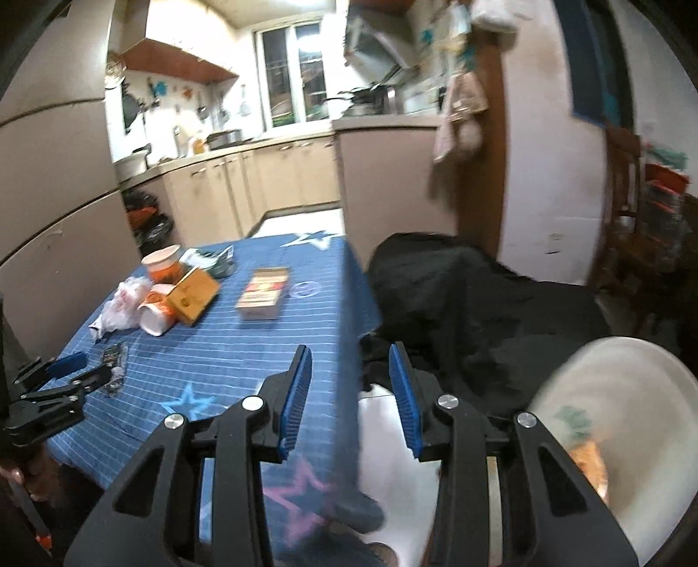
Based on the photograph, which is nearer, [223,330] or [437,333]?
[223,330]

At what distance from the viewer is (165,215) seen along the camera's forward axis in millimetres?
1027

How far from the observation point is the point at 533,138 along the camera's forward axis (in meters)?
0.665

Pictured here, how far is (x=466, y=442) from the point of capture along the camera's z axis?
5.8cm

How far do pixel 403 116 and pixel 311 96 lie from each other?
224.4cm

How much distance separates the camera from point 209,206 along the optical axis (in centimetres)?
138.4

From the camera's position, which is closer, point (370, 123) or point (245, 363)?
point (245, 363)

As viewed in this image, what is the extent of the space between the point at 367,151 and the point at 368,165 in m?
0.057

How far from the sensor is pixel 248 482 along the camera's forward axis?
0.153 feet

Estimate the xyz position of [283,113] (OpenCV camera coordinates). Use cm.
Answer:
(-76.6, -196.2, 247.5)

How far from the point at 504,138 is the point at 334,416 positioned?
0.915 metres

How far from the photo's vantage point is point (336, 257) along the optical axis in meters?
0.465

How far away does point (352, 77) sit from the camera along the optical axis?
2.204 m

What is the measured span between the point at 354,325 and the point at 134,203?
4.080ft

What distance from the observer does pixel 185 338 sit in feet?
1.018

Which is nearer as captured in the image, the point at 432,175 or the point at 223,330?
the point at 223,330

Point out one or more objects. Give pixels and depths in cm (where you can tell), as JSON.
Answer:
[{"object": "blue tablecloth", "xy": [244, 349], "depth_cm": 28.9}, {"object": "dark wrapper", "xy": [114, 358]}, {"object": "crumpled plastic bag", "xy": [123, 305], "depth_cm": 30.6}]

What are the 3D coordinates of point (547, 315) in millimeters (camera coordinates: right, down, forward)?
(669, 94, 733)
